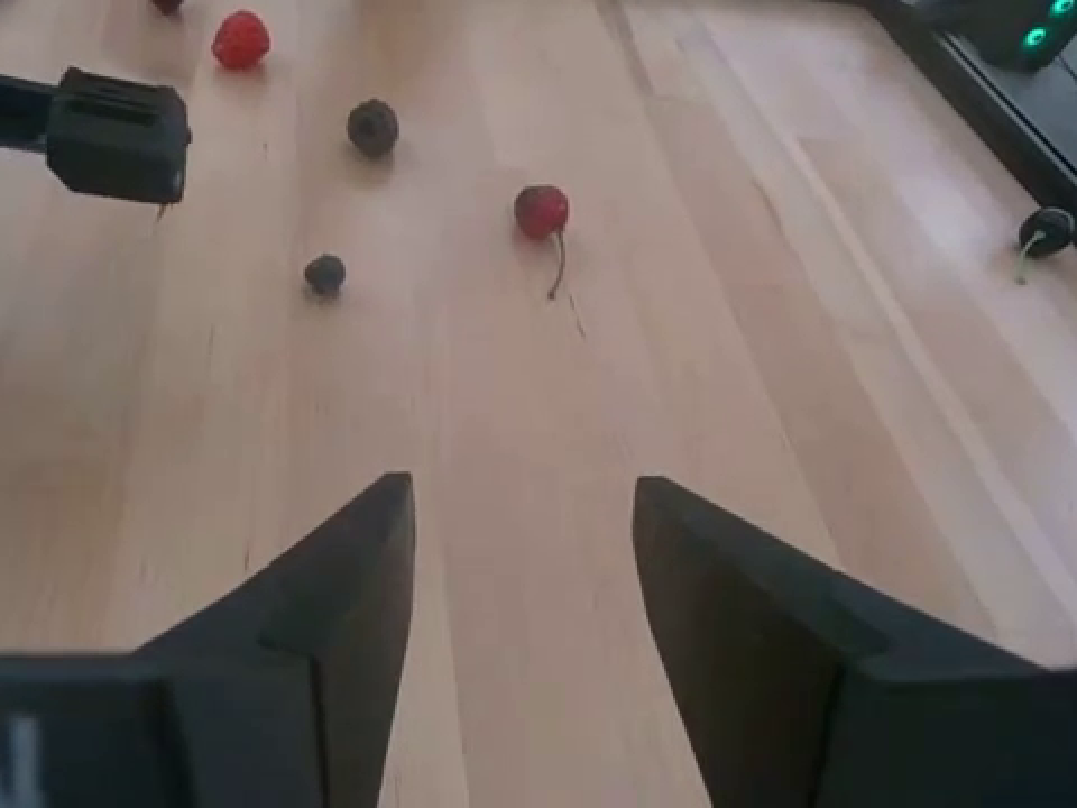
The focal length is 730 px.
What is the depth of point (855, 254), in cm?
36.3
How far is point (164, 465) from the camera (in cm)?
22.5
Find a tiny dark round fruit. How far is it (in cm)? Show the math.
Position in the image: (371, 120)
Edge pixels: (373, 99), (373, 158)
Span in the image = 158 - 99 = 59 px
Physical span ≈ 2.5 cm
Depth = focal length · physical span / span in the image = 730 · 2.5 / 59 = 30.9 cm
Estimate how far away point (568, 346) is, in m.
0.287
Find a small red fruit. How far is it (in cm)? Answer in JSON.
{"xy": [539, 205], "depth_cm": 31.3}
